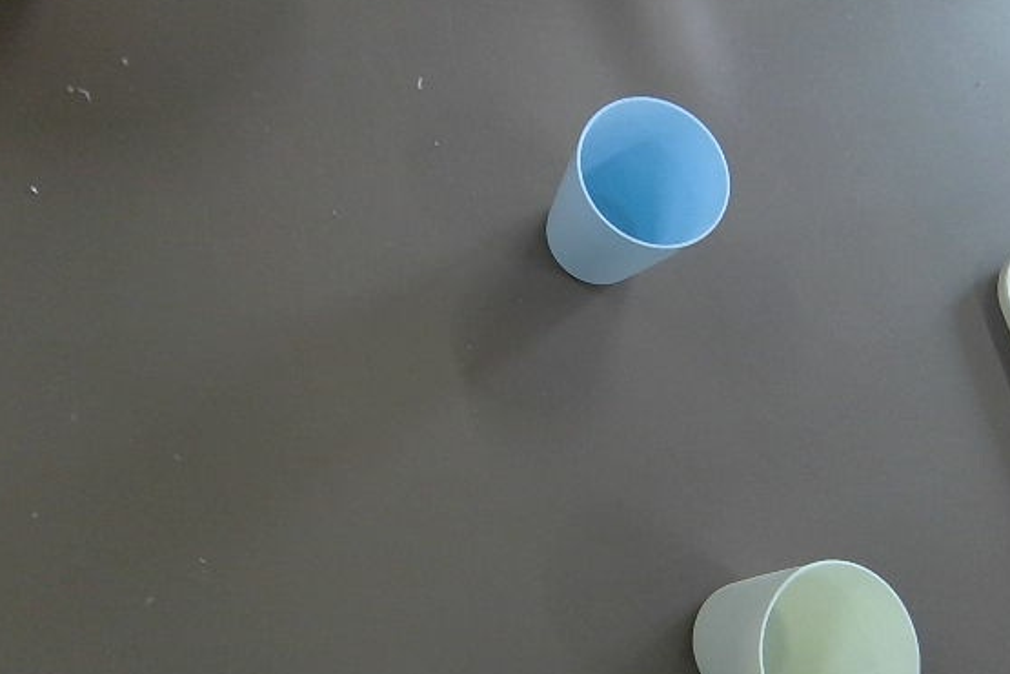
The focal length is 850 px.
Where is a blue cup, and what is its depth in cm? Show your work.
Pixel: (643, 192)
Opposite edges: (607, 283), (679, 108)
Apparent span = √((679 − 607)² + (283 − 108)²) = 189 px
Actual span ≈ 9.3 cm
Distance = focal length × actual span / apparent span = 850 × 9.3 / 189 = 41.8 cm
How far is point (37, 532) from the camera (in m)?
0.351
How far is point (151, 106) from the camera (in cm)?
41.5
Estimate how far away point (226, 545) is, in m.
0.371
